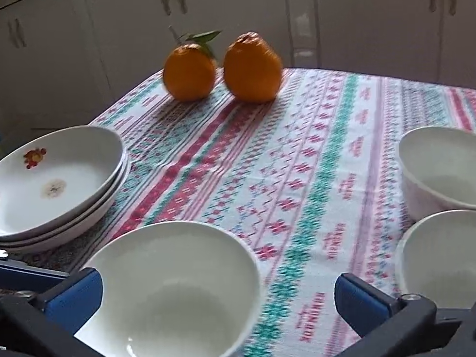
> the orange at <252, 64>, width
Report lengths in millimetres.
75 millimetres
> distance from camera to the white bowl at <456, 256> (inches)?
Around 7.8 inches.
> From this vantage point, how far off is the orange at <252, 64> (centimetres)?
Its depth is about 42.9 centimetres.
